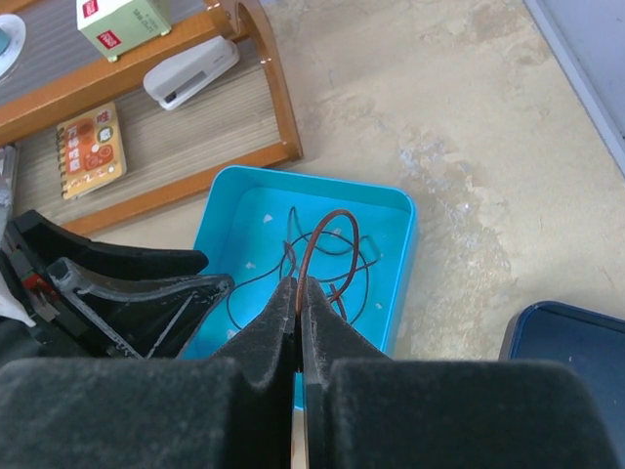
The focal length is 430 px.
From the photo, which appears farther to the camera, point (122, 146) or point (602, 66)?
point (122, 146)

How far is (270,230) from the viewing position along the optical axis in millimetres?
420

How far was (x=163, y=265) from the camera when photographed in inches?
11.41

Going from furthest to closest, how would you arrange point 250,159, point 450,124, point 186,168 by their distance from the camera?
point 186,168, point 250,159, point 450,124

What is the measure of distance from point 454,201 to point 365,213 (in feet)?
0.260

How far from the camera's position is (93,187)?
1.543 ft

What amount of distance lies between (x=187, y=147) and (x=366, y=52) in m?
0.217

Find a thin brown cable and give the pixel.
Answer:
(356, 246)

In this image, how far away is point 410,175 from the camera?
1.306 feet

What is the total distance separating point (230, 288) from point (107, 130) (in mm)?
307

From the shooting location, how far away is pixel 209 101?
0.476m

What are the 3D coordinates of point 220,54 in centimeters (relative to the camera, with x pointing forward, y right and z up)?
(44.8, -9.8, 19.1)

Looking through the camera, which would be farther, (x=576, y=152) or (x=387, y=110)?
(x=387, y=110)

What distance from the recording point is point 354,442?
0.030 m

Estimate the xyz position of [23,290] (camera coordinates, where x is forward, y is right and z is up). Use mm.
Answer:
(197, -138, -27)

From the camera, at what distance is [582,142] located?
1.193 ft

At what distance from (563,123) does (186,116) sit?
37.9 centimetres

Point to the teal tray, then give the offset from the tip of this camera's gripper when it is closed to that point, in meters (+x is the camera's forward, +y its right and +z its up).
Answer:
(312, 180), offset (0.222, 0.004, 0.065)

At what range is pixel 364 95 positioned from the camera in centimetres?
43.5
